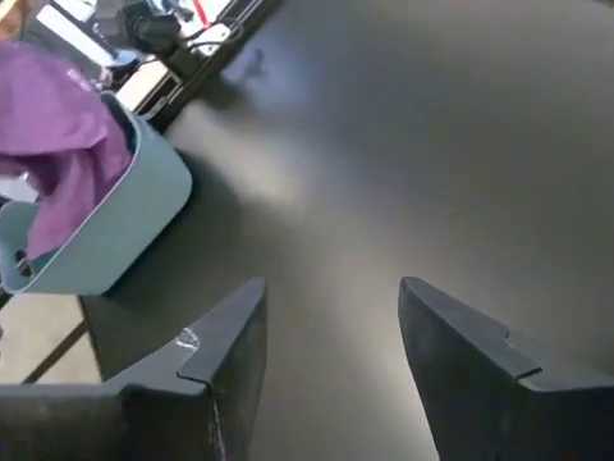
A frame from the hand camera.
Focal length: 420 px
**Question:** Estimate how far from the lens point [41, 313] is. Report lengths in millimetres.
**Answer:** 700

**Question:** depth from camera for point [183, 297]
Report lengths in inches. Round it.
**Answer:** 22

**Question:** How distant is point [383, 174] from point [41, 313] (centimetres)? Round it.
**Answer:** 62

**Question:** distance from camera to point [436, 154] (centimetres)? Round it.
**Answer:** 44

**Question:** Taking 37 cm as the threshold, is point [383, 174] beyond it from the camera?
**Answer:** Yes.

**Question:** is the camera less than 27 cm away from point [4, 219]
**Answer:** No.

